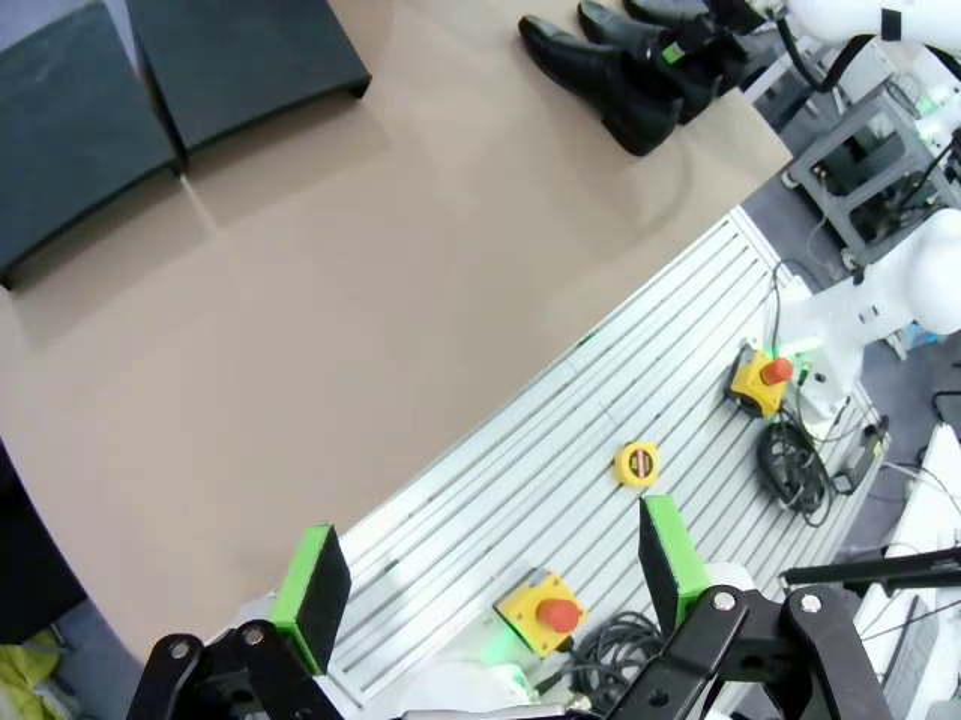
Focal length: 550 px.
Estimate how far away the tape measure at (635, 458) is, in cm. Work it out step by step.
Real size ≈ 5.8 cm
Edge pixels: (635, 443), (635, 486)
Apparent size = 486 - 443 = 43 px
Depth = focal length · real size / apparent size = 550 · 5.8 / 43 = 74.2 cm
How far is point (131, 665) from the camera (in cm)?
104.0
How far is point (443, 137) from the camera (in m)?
0.603
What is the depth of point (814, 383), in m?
0.820
